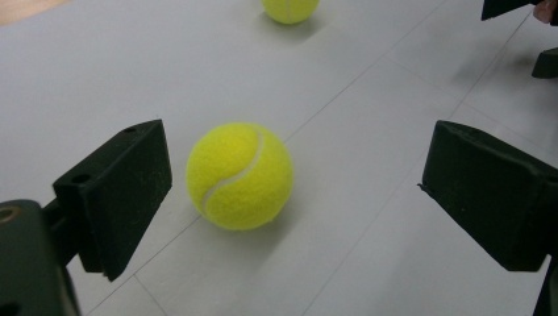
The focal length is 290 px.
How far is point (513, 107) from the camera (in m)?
0.285
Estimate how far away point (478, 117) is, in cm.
27.3
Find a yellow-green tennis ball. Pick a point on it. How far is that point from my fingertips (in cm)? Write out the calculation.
Where the fingertips would meet: pixel (291, 145), depth ≈ 10.8 cm
Yellow-green tennis ball: pixel (238, 166), depth ≈ 15.2 cm
Ahead = object depth − fingertip depth = 15.2 − 10.8 = 4.4 cm
Right of the fingertips ≈ -2.6 cm
Down from the fingertips ≈ 0.9 cm
Total distance = √(ahead² + right² + down²) = √(4.4² + (-2.6)² + 0.9²) = 5.2 cm
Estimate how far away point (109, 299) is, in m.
0.166
